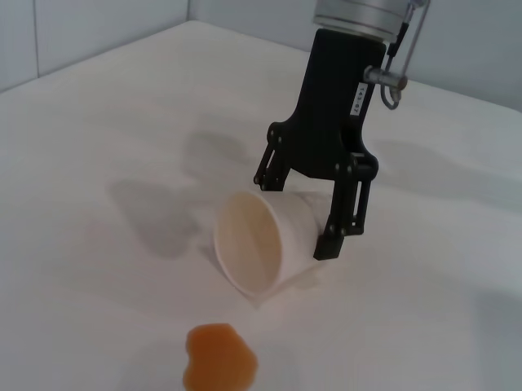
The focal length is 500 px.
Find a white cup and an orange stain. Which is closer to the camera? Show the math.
White cup: pixel (262, 244), depth ≈ 35.8 cm
Orange stain: pixel (218, 358), depth ≈ 30.5 cm
Depths: 30.5 < 35.8
Closer: orange stain
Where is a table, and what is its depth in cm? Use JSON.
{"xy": [98, 270], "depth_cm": 34.9}
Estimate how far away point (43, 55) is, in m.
0.579
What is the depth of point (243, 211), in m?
0.365
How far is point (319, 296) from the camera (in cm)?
36.7
